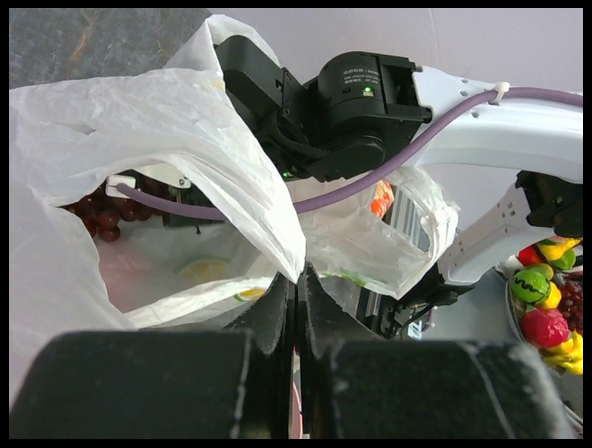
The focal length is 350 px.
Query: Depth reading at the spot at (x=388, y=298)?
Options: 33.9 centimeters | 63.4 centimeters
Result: 63.4 centimeters
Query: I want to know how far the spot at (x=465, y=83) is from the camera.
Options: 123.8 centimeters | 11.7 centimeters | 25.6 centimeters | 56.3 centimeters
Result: 25.6 centimeters
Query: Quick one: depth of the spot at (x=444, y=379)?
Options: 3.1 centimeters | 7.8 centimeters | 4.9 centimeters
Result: 3.1 centimeters
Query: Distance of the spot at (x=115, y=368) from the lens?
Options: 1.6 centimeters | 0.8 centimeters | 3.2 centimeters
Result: 3.2 centimeters
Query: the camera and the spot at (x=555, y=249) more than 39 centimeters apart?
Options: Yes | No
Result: Yes
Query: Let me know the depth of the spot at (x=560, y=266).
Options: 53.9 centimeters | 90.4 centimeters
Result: 90.4 centimeters
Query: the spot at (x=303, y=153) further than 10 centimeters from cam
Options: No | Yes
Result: Yes
